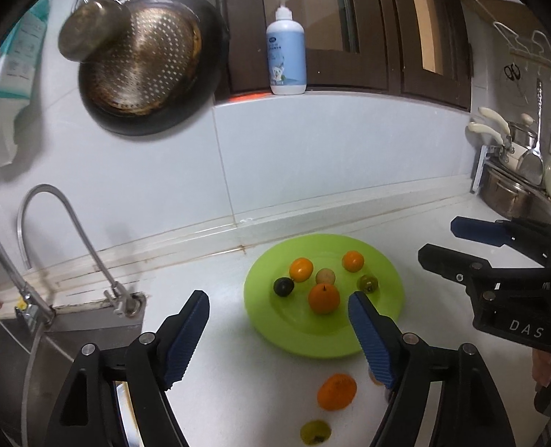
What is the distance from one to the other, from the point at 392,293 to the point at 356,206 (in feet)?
0.67

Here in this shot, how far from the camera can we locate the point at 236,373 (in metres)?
0.21

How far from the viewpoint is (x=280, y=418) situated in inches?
6.41

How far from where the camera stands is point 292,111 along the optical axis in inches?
12.39

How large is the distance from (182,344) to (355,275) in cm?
28.6

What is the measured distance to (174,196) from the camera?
13.24 inches

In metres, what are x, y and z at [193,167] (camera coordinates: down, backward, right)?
(-0.087, -0.322, -0.126)

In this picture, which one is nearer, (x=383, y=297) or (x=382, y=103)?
(x=383, y=297)

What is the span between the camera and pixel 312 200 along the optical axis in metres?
0.41

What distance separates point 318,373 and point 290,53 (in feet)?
1.41

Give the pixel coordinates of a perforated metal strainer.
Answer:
[142, 61]

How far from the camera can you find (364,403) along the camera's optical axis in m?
0.16

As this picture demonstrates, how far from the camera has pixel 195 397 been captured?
0.18m

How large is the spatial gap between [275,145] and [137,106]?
21.5 cm

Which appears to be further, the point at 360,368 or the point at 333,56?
the point at 333,56

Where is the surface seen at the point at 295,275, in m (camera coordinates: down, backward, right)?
(0.072, -0.306, 0.028)

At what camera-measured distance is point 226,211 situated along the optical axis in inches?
14.81

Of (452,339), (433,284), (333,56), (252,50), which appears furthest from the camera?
(333,56)
